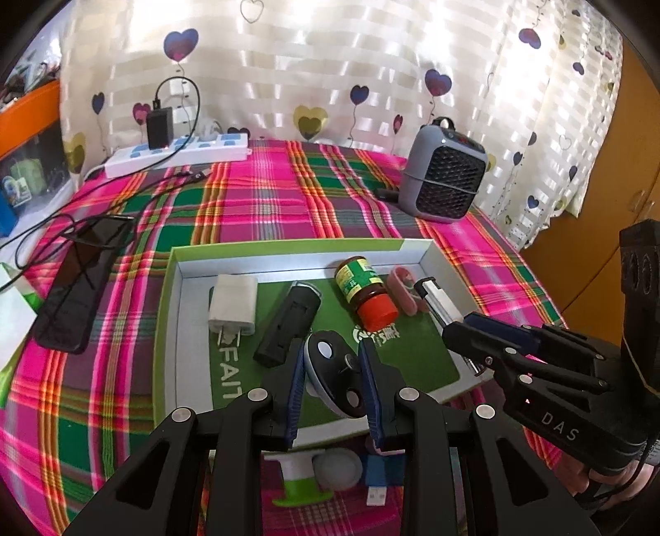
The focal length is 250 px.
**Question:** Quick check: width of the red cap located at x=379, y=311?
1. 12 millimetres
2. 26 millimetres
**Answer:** 2

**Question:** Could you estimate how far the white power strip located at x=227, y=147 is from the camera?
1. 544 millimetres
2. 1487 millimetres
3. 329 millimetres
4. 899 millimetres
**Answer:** 3

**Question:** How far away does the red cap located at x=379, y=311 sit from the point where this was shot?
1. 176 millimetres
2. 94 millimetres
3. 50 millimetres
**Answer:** 1

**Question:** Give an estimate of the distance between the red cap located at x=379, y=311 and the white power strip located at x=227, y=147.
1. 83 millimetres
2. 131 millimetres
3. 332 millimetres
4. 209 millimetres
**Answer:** 3

